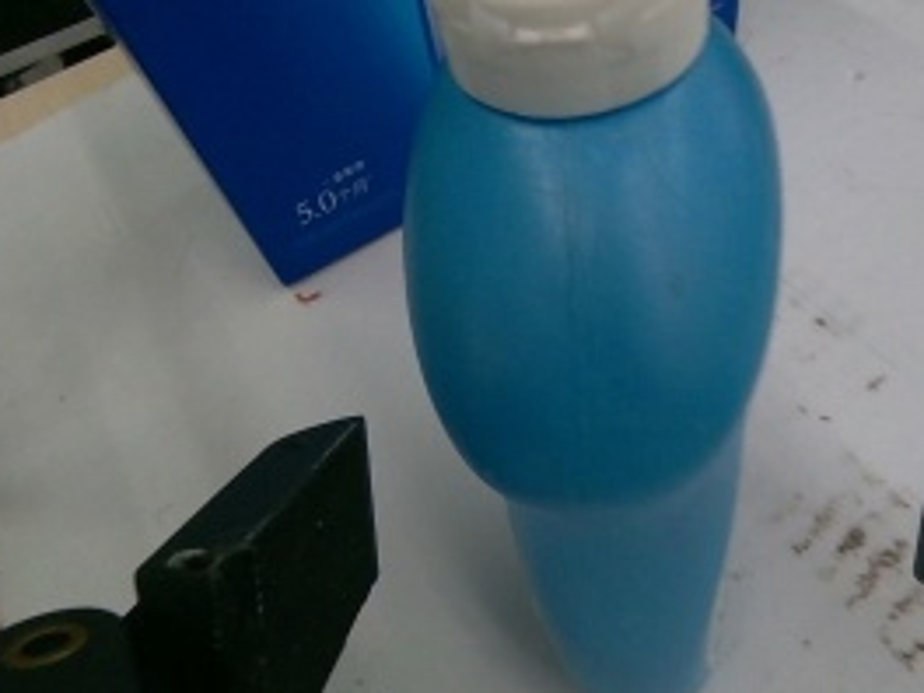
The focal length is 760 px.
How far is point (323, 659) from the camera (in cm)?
8.3
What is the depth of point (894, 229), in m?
0.30
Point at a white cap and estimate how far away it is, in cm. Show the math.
Pixel: (572, 43)
Opposite edges: (446, 59), (694, 59)
Apparent size = 694 - 446 = 248 px
Actual size: about 2.9 cm
Depth = focal length * actual size / apparent size = 760 * 2.9 / 248 = 8.9 cm
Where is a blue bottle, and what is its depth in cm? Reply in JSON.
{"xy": [589, 330], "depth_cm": 9.0}
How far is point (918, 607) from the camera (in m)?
0.22
